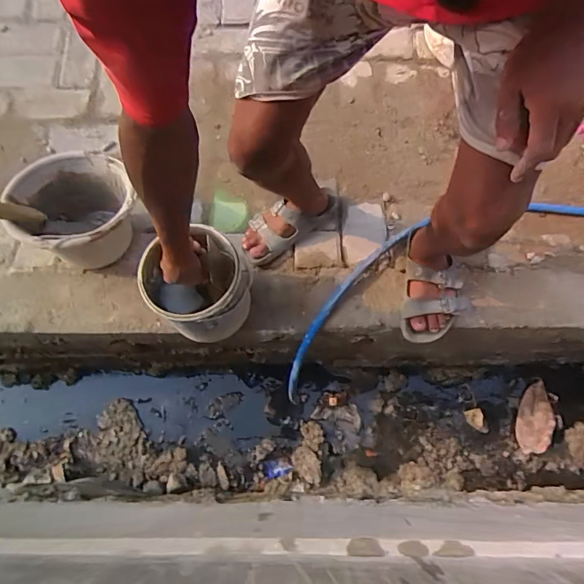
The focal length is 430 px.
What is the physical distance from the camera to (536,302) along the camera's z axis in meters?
0.877

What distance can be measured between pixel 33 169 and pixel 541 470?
137.7 centimetres

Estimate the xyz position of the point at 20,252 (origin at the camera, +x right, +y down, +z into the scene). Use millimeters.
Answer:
(-589, -85, 939)

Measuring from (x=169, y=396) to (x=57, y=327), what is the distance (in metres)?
0.406

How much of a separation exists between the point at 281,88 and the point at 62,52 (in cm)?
89.6

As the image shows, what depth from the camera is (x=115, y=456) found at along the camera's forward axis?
113.5 cm

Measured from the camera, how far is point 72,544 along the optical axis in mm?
548

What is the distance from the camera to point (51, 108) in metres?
1.065

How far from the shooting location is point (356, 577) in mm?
443

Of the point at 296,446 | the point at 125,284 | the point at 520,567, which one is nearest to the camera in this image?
the point at 520,567

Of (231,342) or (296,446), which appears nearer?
(231,342)

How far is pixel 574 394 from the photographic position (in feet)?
3.875

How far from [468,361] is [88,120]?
111.0 cm

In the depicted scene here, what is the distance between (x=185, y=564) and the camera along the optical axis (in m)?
0.474

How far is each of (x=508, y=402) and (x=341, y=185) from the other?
73.2 cm

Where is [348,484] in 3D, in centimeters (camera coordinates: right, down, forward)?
(14.5, 49.8, 110.6)

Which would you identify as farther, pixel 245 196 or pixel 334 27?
pixel 245 196

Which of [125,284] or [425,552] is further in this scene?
[125,284]

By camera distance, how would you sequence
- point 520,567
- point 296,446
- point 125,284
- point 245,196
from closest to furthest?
point 520,567 → point 125,284 → point 245,196 → point 296,446

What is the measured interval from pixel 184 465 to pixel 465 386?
787mm

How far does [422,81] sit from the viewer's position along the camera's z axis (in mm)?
1117

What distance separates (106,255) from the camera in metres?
0.904

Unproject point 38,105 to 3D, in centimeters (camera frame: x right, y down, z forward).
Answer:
(-61.9, -45.4, 105.9)
